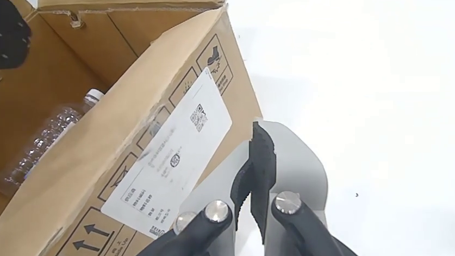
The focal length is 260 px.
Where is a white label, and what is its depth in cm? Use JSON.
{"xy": [146, 201], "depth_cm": 19.1}
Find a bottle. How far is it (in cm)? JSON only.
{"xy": [11, 179], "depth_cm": 32.5}
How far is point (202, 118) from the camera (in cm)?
22.6
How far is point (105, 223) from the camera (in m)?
0.162
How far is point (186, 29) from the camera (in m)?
0.222
